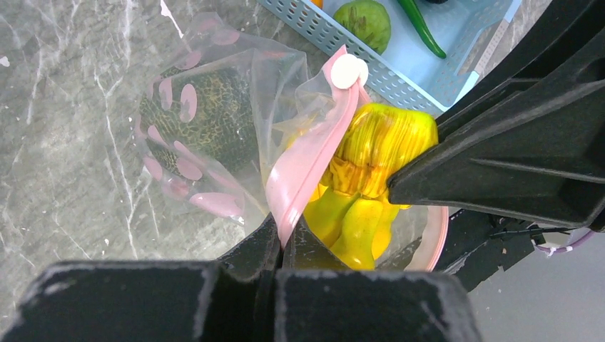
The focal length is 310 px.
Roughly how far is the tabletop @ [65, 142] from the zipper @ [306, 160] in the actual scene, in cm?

34.7

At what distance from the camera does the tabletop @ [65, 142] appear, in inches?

13.5

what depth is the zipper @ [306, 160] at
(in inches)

4.9

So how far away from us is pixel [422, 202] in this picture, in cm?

13.7

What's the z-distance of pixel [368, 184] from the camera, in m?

0.136

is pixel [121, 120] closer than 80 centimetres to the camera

Yes.

